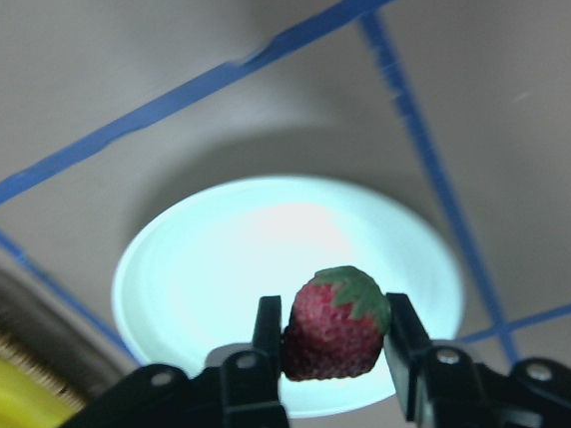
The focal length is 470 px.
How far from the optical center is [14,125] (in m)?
0.23

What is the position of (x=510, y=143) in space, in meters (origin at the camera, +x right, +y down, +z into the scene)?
(0.112, -0.035, 0.227)

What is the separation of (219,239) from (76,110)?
0.10m

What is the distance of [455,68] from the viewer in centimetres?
20.6

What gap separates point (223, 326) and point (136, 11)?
0.19 metres

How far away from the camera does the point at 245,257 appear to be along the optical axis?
265 millimetres

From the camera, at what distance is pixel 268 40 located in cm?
20.0

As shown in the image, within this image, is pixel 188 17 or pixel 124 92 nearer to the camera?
pixel 188 17

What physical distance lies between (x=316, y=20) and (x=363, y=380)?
0.23 m

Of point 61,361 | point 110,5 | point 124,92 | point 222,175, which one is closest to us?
point 110,5

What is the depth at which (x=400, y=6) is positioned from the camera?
19.1 centimetres

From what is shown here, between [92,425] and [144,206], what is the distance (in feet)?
0.57

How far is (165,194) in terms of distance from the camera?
0.25 m

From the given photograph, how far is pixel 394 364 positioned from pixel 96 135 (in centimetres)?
17.5

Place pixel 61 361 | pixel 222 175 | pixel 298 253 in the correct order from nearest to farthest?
pixel 222 175, pixel 298 253, pixel 61 361

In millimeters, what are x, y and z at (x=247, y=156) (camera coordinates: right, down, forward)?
(-19, -29, 234)

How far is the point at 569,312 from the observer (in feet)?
0.99

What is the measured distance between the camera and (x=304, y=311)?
0.13 metres

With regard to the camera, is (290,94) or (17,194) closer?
(290,94)

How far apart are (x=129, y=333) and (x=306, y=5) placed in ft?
0.67

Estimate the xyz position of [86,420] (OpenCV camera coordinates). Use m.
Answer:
(-0.038, 0.040, 0.092)

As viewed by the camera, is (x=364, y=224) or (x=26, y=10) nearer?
(x=26, y=10)

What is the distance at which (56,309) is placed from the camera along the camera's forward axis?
30.3 cm
